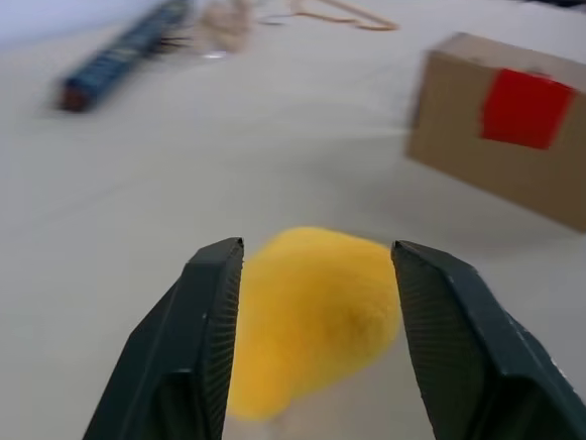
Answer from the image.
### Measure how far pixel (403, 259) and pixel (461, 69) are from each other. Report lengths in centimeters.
25.0

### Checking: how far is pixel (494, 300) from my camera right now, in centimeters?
6.9

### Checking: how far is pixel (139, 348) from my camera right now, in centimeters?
6.2

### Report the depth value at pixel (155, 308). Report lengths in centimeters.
7.1

